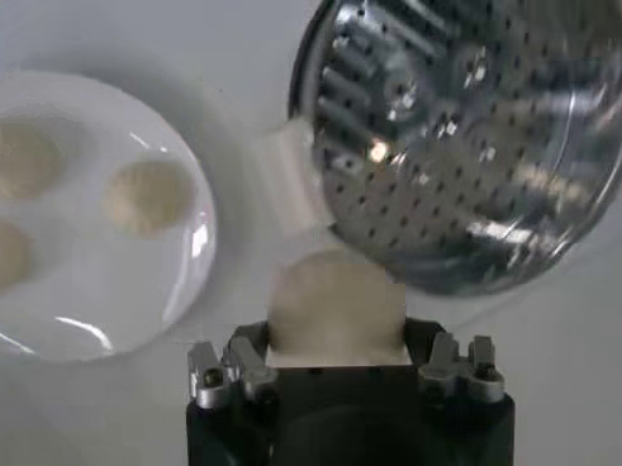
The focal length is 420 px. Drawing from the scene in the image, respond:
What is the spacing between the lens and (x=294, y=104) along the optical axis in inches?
13.69

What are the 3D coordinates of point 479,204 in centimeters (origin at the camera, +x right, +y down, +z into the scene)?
(17.2, -2.9, 41.8)

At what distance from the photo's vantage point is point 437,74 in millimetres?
380

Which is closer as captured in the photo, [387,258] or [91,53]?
[387,258]

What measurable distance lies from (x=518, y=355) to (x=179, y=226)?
1.873ft

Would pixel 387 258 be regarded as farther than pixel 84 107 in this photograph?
No

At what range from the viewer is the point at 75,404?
0.530 metres

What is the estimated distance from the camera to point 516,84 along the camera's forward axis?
15.75 inches

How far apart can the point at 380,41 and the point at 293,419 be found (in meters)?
0.329

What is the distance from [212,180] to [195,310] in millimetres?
168

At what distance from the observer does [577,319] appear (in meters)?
0.685

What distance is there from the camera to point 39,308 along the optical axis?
19.31 inches

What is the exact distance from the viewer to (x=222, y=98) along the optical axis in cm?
48.5

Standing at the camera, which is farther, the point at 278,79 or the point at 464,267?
the point at 278,79

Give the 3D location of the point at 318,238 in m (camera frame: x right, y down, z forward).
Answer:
(0.011, 0.008, 0.550)

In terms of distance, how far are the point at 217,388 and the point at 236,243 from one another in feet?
1.282

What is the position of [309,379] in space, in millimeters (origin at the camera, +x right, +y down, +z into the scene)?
(0, 56, 158)

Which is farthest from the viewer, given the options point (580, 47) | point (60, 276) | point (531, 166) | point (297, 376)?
point (60, 276)

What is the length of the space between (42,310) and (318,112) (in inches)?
15.53

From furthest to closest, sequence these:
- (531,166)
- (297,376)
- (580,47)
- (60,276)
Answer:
(60,276), (531,166), (580,47), (297,376)

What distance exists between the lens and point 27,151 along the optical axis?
430 millimetres

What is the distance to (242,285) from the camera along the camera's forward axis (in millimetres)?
542
